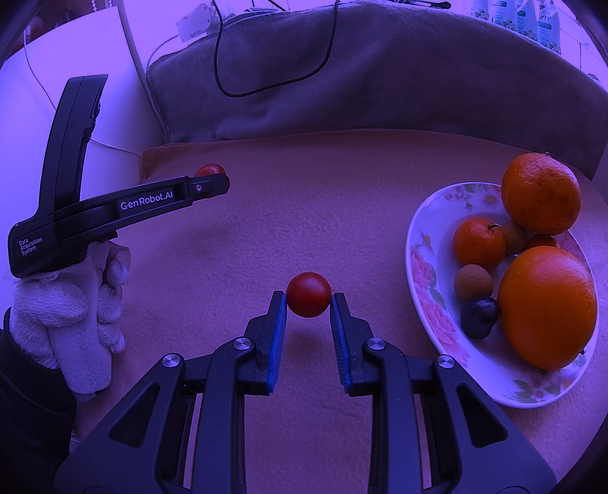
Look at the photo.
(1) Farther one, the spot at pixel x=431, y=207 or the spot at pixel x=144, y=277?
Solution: spot at pixel x=144, y=277
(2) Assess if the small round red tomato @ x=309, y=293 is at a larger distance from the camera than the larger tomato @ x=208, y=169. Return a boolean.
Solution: False
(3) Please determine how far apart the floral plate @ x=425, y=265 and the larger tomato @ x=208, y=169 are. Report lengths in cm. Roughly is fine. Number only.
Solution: 19
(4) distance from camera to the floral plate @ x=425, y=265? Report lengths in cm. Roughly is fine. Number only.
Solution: 13
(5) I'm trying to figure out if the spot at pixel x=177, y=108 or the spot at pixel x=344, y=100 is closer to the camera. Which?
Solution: spot at pixel x=344, y=100
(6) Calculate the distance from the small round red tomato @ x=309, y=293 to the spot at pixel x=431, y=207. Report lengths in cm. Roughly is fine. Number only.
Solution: 11
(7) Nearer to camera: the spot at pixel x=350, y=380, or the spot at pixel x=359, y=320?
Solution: spot at pixel x=350, y=380
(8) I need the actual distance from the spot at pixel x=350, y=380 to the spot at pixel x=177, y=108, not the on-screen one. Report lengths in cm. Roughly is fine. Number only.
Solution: 45
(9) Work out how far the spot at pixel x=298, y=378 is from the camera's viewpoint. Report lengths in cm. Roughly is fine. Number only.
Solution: 12
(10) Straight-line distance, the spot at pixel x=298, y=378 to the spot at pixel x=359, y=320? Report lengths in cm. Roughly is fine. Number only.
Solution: 6
